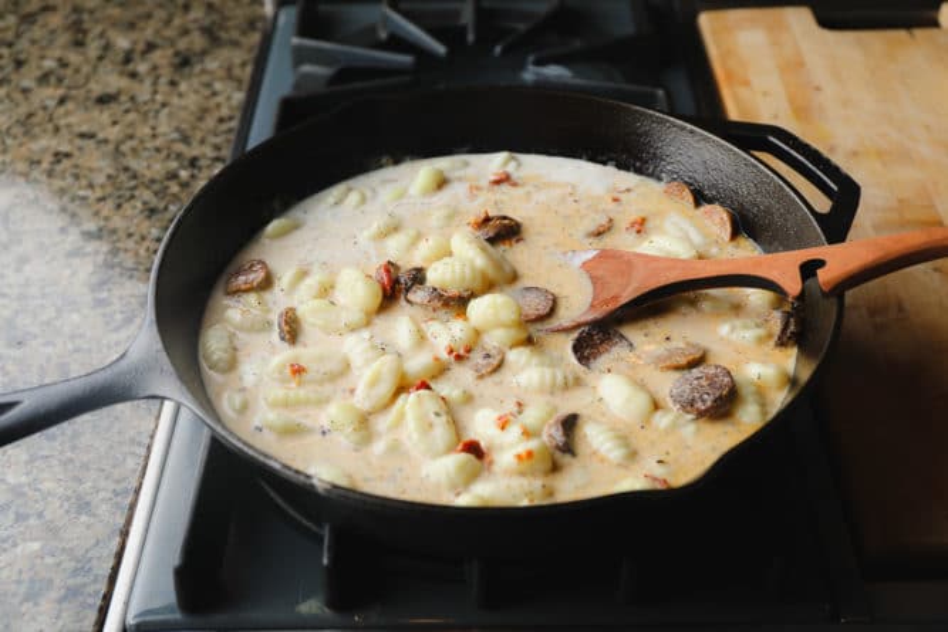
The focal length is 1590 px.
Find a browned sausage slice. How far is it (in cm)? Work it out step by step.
Position in the image: (437, 297)
Opposite edges: (405, 294), (469, 298)
Apparent size = sqrt((469 - 405)^2 + (298 - 294)^2) = 64 px
Real size: about 3.0 cm
Depth = focal length * real size / apparent size = 1590 * 3.0 / 64 = 74.5 cm
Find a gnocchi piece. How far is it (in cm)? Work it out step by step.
Position in the image: (505, 492)
Opposite edges: (455, 500), (552, 487)
Apparent size = sqrt((552 - 455)^2 + (500 - 487)^2) = 98 px
Real size: about 4.1 cm
Depth = focal length * real size / apparent size = 1590 * 4.1 / 98 = 66.5 cm
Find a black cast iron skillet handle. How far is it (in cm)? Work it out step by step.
Position in the image: (800, 165)
Opposite edges: (695, 120), (854, 213)
Apparent size = sqrt((854 - 695)^2 + (213 - 120)^2) = 184 px
Real size: about 8.9 cm
Depth = focal length * real size / apparent size = 1590 * 8.9 / 184 = 76.9 cm
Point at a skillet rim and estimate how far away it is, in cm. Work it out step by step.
Position in the image: (419, 506)
Opposite edges: (158, 330), (840, 301)
Apparent size = sqrt((840 - 158)^2 + (330 - 301)^2) = 683 px
Real size: about 26.6 cm
Depth = focal length * real size / apparent size = 1590 * 26.6 / 683 = 61.9 cm
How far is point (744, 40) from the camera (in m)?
0.948
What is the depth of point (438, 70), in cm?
92.5
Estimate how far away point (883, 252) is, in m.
0.681
